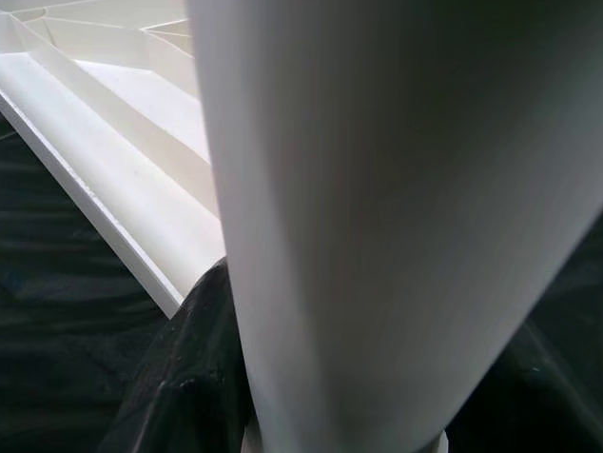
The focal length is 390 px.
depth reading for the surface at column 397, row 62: 41mm
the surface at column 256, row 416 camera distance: 67mm
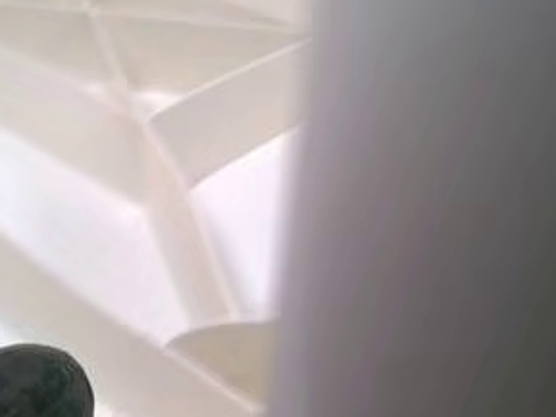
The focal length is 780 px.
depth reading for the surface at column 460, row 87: 53mm
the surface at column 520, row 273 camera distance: 53mm
